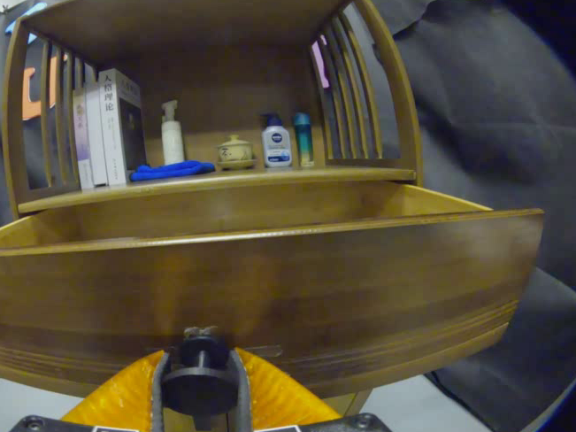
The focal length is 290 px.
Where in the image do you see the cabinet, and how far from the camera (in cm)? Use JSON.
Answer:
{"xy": [214, 77], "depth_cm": 58.6}

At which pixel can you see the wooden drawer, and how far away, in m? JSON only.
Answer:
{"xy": [223, 289], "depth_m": 0.145}

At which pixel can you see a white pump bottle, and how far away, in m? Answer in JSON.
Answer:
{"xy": [171, 135], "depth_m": 0.553}

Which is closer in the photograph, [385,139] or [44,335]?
[44,335]

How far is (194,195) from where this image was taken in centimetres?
32.7

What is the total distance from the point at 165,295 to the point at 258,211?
0.220 m

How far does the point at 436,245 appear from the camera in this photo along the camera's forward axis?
0.565 feet

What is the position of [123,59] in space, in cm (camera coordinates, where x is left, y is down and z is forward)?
(34.5, -44.6, 49.5)

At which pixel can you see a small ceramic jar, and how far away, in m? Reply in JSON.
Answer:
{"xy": [235, 152], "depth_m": 0.575}

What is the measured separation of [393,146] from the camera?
923 mm

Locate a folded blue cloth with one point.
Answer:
(172, 171)

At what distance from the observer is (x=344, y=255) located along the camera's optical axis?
0.157 metres

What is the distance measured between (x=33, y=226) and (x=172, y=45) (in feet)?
1.731

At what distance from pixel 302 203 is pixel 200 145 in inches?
14.58

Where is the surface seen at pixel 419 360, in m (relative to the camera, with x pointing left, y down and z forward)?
(-0.123, 0.129, 0.191)

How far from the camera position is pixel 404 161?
1.200ft

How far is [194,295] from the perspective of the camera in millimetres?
142

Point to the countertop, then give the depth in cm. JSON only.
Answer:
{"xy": [214, 180], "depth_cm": 30.8}

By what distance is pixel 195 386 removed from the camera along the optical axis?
98 millimetres

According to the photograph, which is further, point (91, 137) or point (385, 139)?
point (385, 139)

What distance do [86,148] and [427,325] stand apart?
602mm

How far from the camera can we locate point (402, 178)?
0.358 m

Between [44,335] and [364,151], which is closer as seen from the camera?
[44,335]
